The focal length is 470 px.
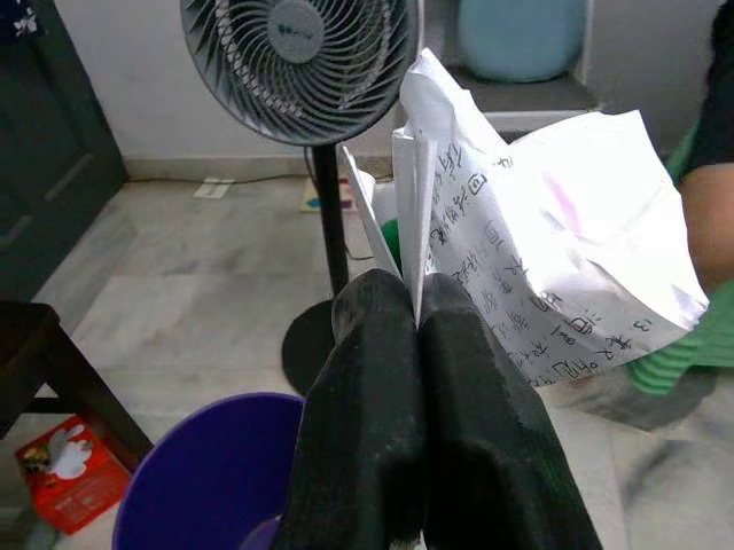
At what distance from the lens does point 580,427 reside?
870mm

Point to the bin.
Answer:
[212, 481]

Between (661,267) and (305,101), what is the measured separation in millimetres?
508

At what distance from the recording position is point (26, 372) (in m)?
0.534

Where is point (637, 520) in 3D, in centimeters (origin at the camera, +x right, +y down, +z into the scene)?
(44.1, 40.6, 76.3)

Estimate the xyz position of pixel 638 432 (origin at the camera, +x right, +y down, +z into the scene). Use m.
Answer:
(0.501, 0.296, 0.861)

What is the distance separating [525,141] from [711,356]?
0.931 m

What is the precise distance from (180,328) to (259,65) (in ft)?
2.396

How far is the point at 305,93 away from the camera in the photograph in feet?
1.758

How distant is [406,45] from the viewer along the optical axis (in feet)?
1.637

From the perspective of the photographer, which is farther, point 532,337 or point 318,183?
point 318,183

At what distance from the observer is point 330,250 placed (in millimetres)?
821

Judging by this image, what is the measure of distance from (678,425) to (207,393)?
2.980 feet

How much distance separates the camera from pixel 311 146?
0.566 meters

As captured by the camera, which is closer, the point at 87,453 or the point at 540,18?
the point at 87,453

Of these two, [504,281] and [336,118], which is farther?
[336,118]

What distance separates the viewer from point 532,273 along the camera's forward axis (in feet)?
0.312

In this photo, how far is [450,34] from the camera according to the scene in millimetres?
1172
